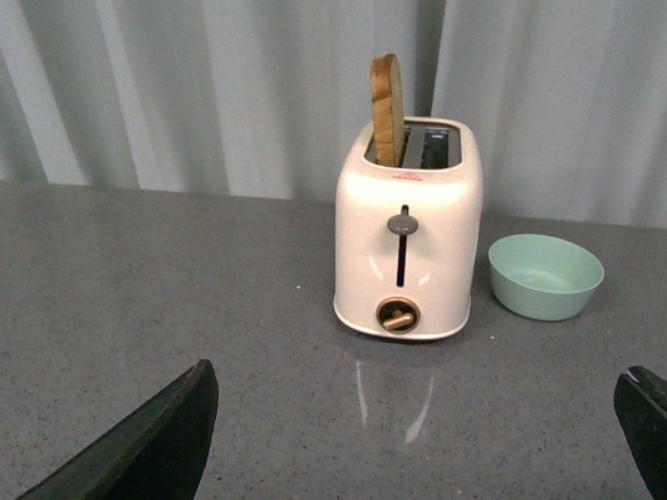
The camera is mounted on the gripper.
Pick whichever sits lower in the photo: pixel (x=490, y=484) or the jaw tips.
Pixel (x=490, y=484).
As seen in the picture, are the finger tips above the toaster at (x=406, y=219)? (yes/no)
No.
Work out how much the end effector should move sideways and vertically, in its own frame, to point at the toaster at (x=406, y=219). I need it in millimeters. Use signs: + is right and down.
(21, 85)
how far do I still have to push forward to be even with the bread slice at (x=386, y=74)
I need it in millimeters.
382
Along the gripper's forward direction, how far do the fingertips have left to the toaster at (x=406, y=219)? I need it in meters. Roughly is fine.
0.28
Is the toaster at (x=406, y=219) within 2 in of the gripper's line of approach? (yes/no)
No.
